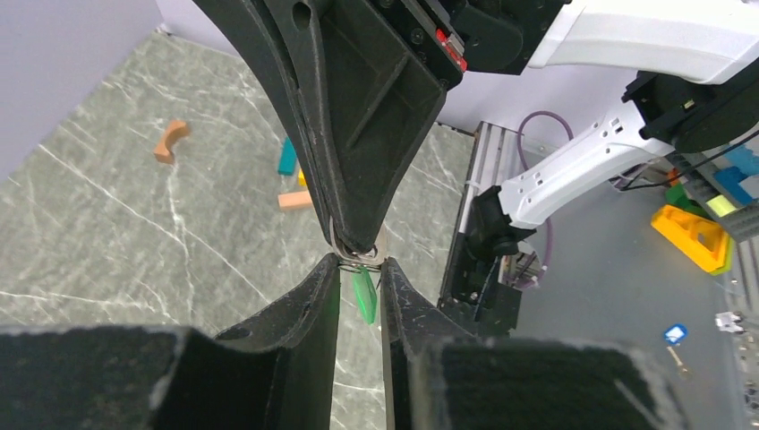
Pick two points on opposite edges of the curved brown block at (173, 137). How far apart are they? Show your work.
Physical size: about 8.3 cm
Edge pixels: (161, 161), (183, 120)
Apparent size = sqrt((183 - 161)^2 + (161 - 120)^2) = 47 px
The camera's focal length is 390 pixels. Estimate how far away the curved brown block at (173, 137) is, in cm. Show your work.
Depth = focal length * physical size / apparent size = 390 * 8.3 / 47 = 68.9 cm
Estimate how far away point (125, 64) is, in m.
0.740
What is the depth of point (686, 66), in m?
0.288
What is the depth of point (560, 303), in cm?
63.5
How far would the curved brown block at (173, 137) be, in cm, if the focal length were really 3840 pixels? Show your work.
Depth = focal length * physical size / apparent size = 3840 * 8.3 / 47 = 678.1 cm
